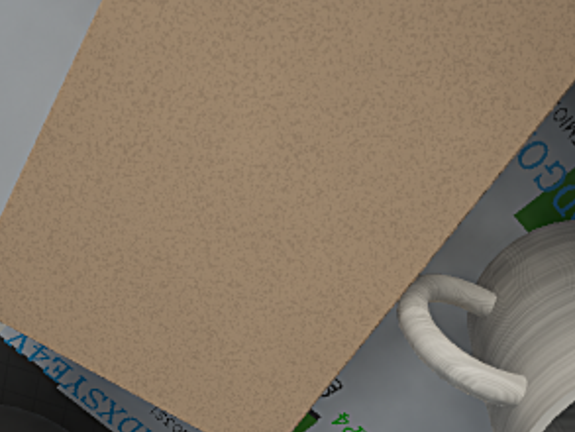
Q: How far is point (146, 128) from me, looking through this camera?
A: roughly 20.0 centimeters
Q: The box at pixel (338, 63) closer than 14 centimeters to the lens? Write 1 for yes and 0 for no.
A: 0
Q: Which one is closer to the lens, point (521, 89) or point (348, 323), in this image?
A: point (521, 89)
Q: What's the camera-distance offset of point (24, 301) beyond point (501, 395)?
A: roughly 3.4 centimeters
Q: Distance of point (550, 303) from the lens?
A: roughly 21.1 centimeters
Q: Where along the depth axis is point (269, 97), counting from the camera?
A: roughly 19.3 centimeters
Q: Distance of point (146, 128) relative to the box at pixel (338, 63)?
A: roughly 5.5 centimeters
